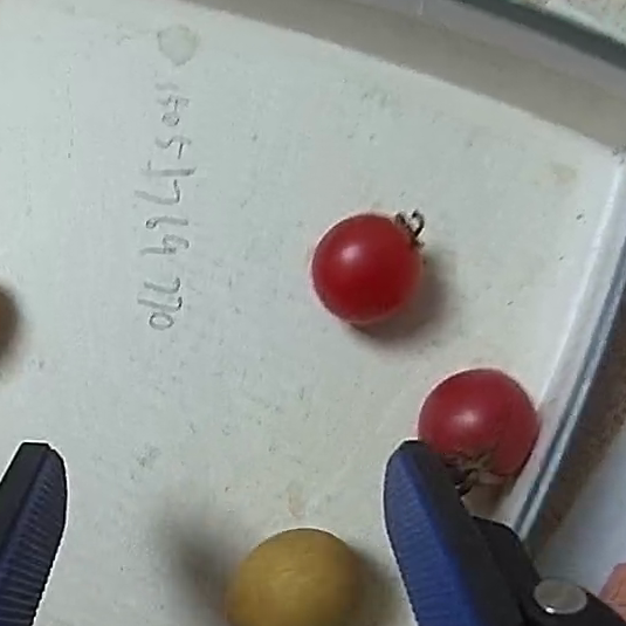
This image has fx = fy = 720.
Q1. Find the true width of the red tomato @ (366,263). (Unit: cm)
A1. 2.2

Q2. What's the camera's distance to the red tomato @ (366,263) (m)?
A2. 0.137

